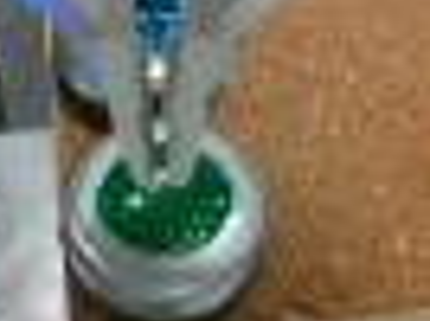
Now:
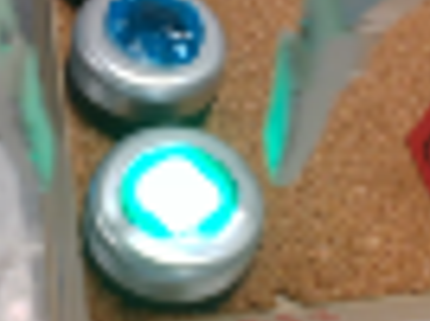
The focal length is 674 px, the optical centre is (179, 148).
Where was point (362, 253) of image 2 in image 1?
[387, 259]
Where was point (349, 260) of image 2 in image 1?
[371, 267]
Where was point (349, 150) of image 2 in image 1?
[374, 142]
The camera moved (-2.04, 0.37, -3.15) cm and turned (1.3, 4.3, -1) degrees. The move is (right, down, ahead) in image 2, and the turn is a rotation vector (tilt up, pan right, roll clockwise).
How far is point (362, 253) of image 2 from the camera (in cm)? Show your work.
Same point in image 1: (387, 259)
Lens distortion: small
With the camera's turn undone = (387, 259) rotated by (-1.3, -4.3, 1) degrees = (331, 276)
Disparity in x = 331 - 362 = -31 px
Pixels from centre = 331 - 179 = 152 px
Depth = (focal length * move right - pixels from centre * move ahead) / disparity = (674 * (-2.04) - 152 * (-3.15)) / (-31) = (-1374.96 - (-478.8)) / (-31) = -896.16 / (-31) = 28.9 cm
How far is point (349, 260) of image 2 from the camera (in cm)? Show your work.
Same point in image 1: (371, 267)
Lens distortion: small
With the camera's turn undone = (371, 267) rotated by (-1.3, -4.3, 1) degrees = (316, 283)
Disparity in x = 316 - 349 = -33 px
Pixels from centre = 316 - 179 = 137 px
Depth = (focal length * move right - pixels from centre * move ahead) / disparity = (674 * (-2.04) - 137 * (-3.15)) / (-33) = (-1374.96 - (-431.55)) / (-33) = -943.41 / (-33) = 28.6 cm
